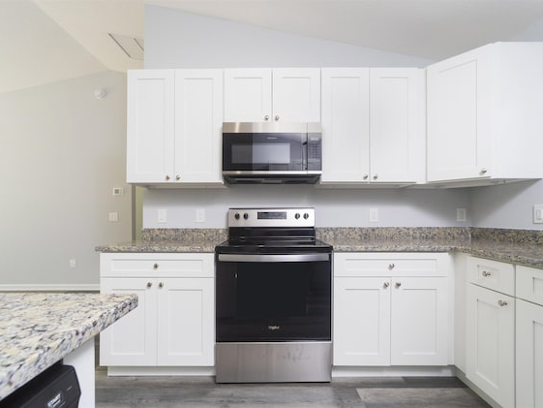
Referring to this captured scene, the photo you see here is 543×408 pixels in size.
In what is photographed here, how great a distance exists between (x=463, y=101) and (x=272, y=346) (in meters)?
2.06

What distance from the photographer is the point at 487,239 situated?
85.6 inches

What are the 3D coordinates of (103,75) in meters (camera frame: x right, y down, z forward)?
(-2.35, -1.79, 4.05)

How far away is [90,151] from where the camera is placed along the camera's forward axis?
406cm

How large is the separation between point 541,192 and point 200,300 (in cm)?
231

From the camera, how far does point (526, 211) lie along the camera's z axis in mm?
1892

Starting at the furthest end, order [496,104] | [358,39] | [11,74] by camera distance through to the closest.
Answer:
[11,74] → [358,39] → [496,104]

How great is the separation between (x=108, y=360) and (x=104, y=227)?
2587 millimetres

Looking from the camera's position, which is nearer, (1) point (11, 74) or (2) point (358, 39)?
(2) point (358, 39)

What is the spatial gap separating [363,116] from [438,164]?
2.09ft

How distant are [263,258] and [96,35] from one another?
3.11 meters

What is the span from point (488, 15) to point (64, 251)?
5.20 metres

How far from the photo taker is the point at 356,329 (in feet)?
6.17

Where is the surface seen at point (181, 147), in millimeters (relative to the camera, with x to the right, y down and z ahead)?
(-669, -418, 2150)

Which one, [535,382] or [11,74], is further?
[11,74]

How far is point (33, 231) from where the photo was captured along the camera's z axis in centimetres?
405

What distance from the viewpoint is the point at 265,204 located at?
2.43 meters

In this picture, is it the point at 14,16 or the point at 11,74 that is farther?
the point at 11,74

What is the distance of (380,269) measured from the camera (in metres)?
1.89

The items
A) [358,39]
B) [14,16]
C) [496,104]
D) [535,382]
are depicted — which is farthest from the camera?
[14,16]

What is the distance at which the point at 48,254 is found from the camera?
4.05m

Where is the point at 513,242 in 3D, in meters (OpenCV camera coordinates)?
(1.67, 0.27, 1.94)

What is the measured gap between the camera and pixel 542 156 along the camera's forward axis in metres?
1.80
